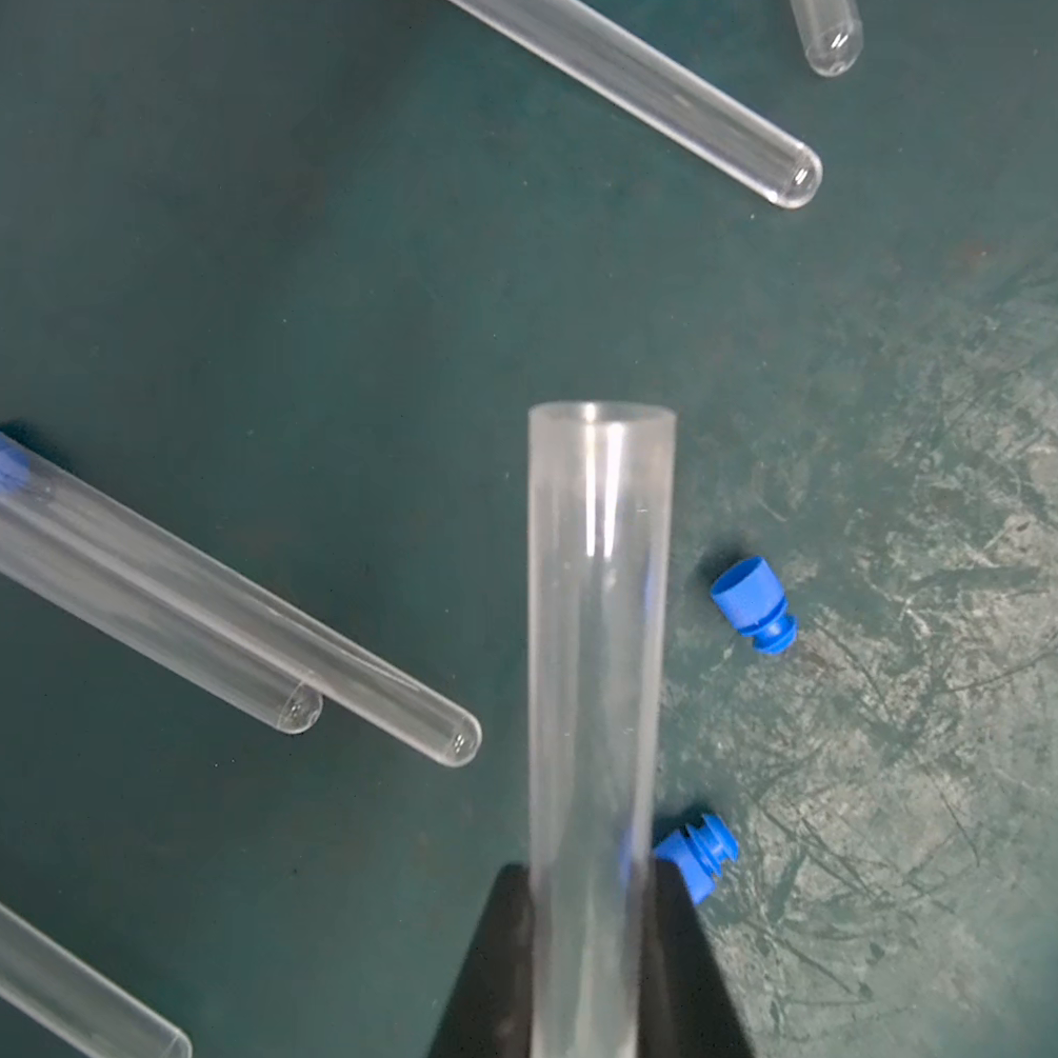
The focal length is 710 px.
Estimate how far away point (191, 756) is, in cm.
18.7
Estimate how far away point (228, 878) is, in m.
0.187
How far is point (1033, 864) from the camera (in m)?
0.179
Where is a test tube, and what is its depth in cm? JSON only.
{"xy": [535, 14], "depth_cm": 17.9}
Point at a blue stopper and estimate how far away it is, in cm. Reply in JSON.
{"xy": [745, 593], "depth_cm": 16.9}
